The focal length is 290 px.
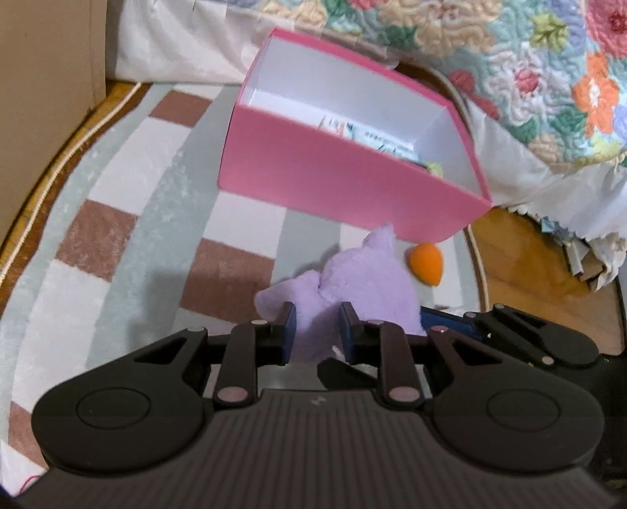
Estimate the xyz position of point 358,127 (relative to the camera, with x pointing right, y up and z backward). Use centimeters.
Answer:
(6.3, 16.8, -40.2)

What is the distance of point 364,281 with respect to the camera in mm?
165

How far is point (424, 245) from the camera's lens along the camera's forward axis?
315mm

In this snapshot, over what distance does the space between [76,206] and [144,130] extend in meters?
0.122

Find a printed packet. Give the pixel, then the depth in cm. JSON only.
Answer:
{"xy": [376, 137], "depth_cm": 40.2}

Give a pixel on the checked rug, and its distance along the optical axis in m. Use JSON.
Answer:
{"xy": [129, 196], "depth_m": 0.235}

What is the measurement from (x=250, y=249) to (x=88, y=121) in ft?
0.878

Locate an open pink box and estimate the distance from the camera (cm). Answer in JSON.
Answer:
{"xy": [333, 172], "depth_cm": 25.3}

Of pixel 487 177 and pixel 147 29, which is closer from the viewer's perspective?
pixel 147 29

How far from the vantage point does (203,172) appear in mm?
281

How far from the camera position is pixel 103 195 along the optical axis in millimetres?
223

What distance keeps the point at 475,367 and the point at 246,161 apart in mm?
233

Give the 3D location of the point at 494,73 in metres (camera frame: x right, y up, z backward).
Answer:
(0.254, 0.239, -0.305)

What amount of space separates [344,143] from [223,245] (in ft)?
0.447

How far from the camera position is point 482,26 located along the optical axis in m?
0.253

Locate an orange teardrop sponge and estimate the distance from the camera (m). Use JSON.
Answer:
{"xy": [426, 263], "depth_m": 0.309}

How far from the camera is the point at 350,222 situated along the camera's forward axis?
1.051 feet

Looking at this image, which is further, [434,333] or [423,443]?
[434,333]

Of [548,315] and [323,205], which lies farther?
[548,315]

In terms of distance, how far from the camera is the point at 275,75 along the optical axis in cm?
35.8

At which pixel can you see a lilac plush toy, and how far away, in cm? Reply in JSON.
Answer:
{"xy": [365, 282], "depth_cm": 16.4}

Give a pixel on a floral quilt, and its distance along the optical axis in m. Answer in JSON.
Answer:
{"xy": [529, 59], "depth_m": 0.263}

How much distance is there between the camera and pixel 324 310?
0.139m
